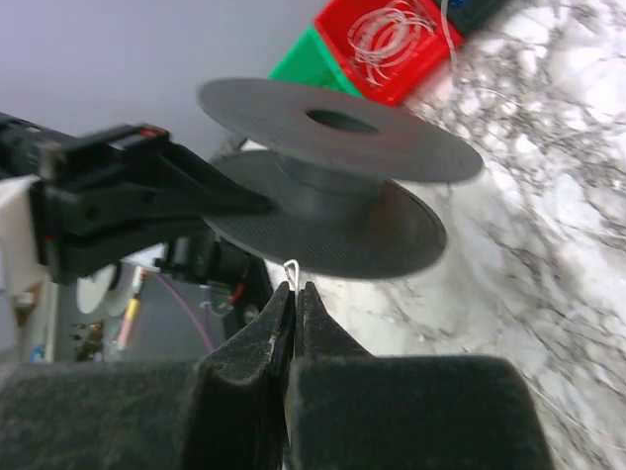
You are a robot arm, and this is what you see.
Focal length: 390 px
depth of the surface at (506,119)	39.8 centimetres
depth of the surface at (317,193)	25.7 centimetres
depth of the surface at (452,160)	23.2 centimetres
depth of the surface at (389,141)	24.1 centimetres
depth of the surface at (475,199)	40.1 centimetres
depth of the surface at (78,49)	58.9 centimetres
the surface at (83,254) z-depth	20.2 centimetres
